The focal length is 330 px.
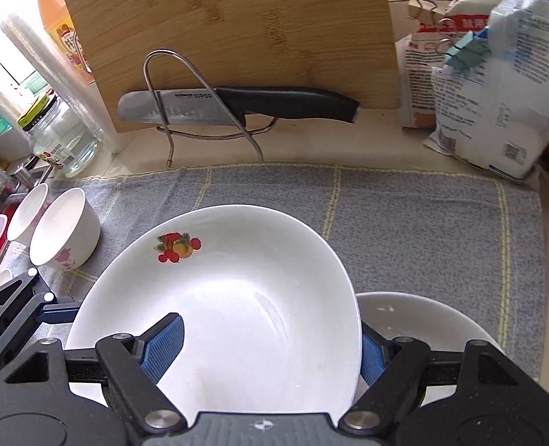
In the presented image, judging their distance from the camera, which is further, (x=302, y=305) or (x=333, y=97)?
(x=333, y=97)

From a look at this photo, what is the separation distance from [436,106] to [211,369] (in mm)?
247

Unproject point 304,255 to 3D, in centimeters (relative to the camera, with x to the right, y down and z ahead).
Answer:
(1.3, 1.4, 14.8)

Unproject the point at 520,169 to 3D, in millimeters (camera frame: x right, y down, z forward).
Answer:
(189, -44, 207)

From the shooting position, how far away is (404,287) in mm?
223

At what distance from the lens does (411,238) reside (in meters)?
0.24

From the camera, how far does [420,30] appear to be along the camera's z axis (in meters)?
0.24

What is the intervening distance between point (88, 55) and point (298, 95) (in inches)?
11.16

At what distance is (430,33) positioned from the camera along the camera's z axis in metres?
0.24

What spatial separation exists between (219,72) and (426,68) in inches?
7.38

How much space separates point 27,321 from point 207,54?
27.1cm

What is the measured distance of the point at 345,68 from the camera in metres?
0.25

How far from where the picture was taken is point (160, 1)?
265 mm

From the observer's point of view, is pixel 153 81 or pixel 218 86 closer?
pixel 218 86

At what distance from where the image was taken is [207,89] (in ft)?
0.98

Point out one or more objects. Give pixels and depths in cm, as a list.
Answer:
- grey cloth (411,222): 24.8 cm
- knife (238,106): 29.6 cm
- wooden board (229,22): 25.9 cm

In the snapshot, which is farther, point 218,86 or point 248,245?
point 218,86

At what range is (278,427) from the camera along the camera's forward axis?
2.14 inches
